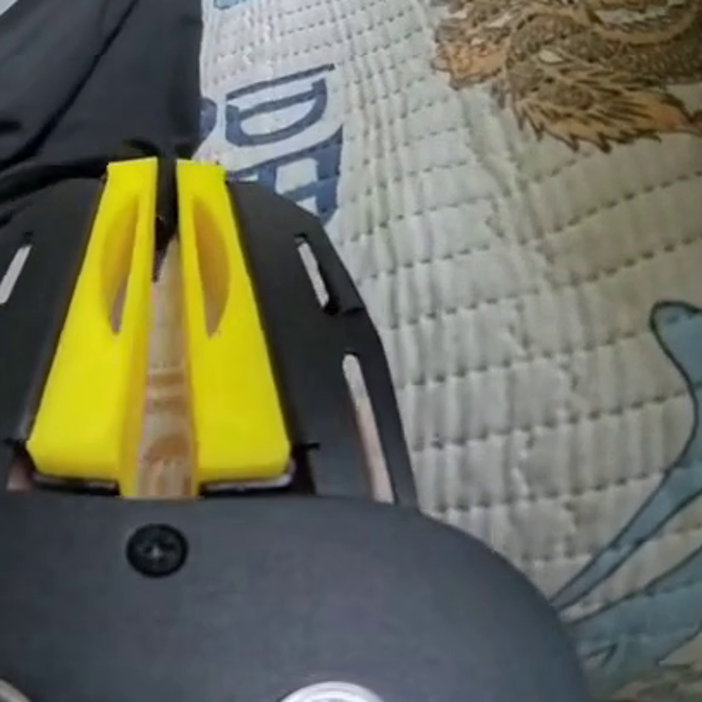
From the look of it, point <449, 71> is 0.18 m from the camera.
The z-distance from the camera to point <534, 172> is 0.15 m.
The camera sees point <560, 174> at a depth of 0.15 m.
The z-distance from the camera to point <431, 408> is 0.15 m.
Point <570, 241> has a depth from the camera of 0.14 m.
A string stretched from point <449, 71> to point <570, 241> would measure 0.09 m.
